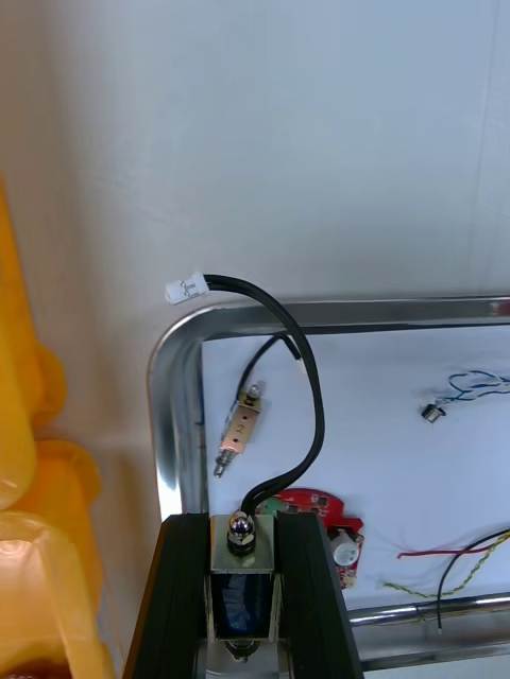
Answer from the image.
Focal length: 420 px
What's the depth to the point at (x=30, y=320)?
0.213 meters.
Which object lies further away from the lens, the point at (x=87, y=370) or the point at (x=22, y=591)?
The point at (x=22, y=591).
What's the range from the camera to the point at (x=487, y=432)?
0.264 meters.
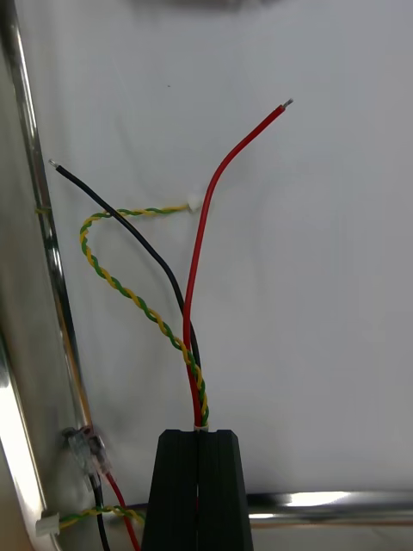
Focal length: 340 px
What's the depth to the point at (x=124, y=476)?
0.157 meters.
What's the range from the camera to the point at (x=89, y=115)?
0.111 meters.
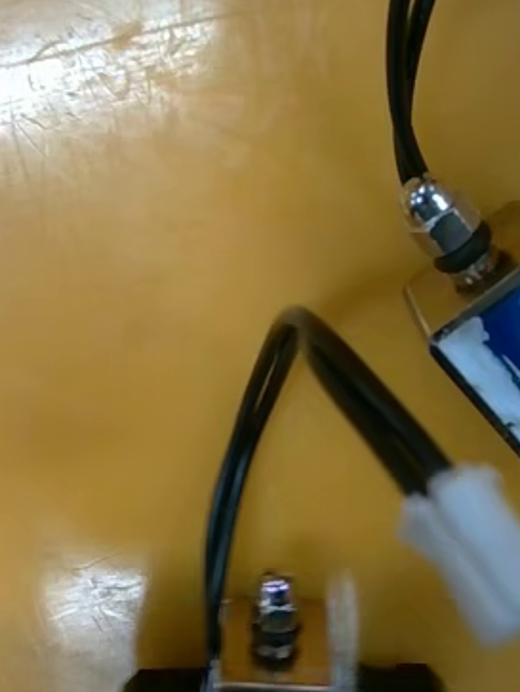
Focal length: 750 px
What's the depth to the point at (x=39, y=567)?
0.097 meters.
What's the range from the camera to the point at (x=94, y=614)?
0.099 meters.
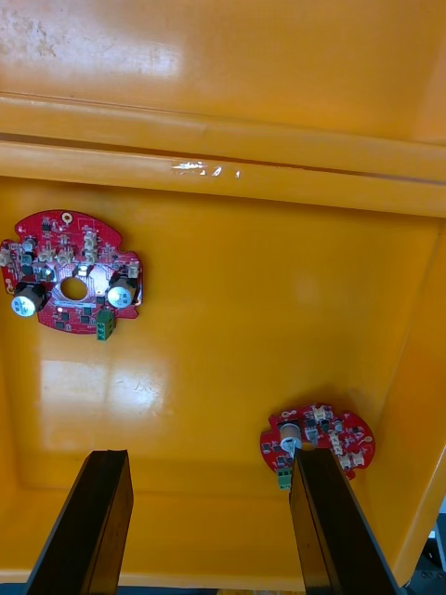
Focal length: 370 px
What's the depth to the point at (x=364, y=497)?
0.314 meters.
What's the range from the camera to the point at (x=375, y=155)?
0.164 meters.
